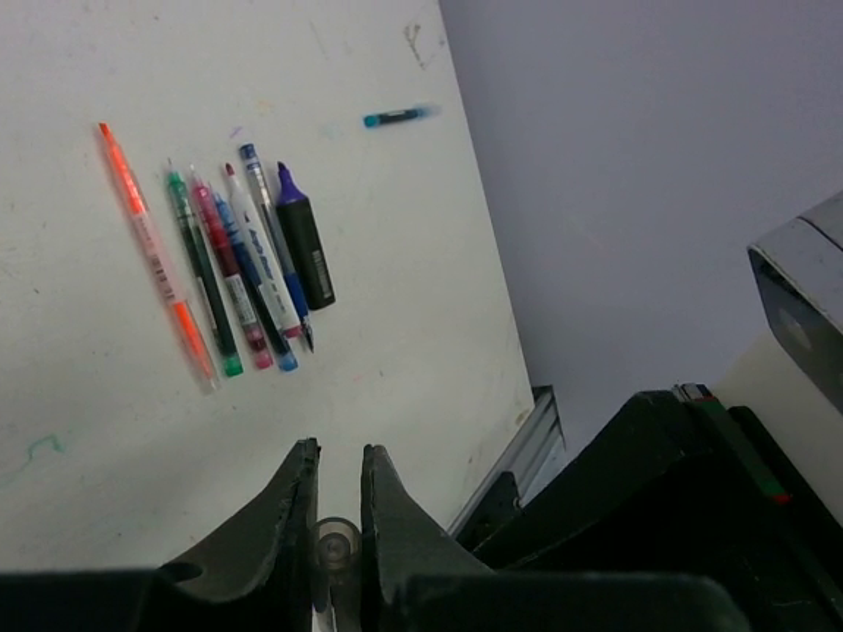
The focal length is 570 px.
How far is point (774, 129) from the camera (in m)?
0.56
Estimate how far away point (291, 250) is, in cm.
37.7
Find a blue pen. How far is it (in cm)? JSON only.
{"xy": [251, 277], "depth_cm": 34.2}
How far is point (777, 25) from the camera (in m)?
0.54
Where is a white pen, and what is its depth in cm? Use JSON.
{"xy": [277, 299], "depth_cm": 35.8}
